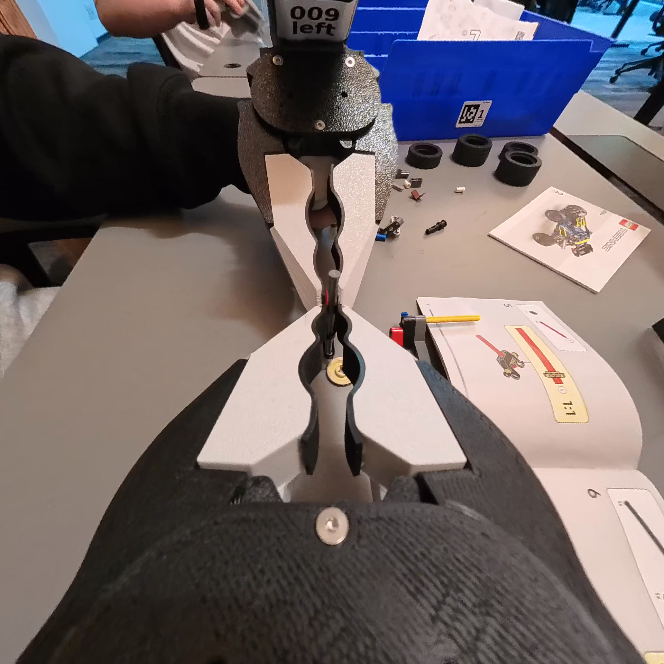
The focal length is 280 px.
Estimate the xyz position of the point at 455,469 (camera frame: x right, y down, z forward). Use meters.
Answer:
(0.028, 0.031, 0.063)

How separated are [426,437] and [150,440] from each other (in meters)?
0.162

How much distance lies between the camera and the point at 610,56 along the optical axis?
3.420 metres

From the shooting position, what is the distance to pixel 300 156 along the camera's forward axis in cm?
16.8

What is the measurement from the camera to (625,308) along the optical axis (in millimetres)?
228

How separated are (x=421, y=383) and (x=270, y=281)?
0.180 meters

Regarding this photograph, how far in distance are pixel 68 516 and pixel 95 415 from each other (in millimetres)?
52

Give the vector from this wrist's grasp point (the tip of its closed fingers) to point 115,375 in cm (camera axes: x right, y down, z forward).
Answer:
(-14.3, 4.3, 3.1)

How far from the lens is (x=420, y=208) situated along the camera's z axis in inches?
11.94

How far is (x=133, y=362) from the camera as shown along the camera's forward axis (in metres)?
0.189

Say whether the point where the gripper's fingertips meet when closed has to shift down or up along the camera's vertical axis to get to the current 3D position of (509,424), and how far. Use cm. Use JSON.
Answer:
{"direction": "down", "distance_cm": 6.6}

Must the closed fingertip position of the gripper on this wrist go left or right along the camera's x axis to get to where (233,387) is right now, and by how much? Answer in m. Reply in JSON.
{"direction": "left", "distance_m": 0.029}

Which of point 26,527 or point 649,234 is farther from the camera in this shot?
point 649,234

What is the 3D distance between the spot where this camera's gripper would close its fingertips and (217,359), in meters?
0.094

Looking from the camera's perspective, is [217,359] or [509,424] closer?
[509,424]

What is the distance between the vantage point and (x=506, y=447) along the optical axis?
0.067 meters

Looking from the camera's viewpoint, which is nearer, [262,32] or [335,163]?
[335,163]

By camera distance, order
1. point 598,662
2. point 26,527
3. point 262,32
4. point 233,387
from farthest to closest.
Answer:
1. point 262,32
2. point 26,527
3. point 233,387
4. point 598,662

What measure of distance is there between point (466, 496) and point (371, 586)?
0.088ft

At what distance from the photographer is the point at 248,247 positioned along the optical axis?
26.0cm

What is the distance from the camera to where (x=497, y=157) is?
0.378 metres

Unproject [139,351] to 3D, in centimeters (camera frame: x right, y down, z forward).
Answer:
(-13.4, 1.3, 19.4)

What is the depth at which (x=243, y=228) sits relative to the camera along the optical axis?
10.86 inches

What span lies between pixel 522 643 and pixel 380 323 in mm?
183

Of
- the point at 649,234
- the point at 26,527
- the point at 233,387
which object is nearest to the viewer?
the point at 233,387

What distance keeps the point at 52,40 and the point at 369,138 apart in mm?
4451

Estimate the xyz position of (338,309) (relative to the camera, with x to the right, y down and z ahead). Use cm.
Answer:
(0.3, -1.1, 12.8)
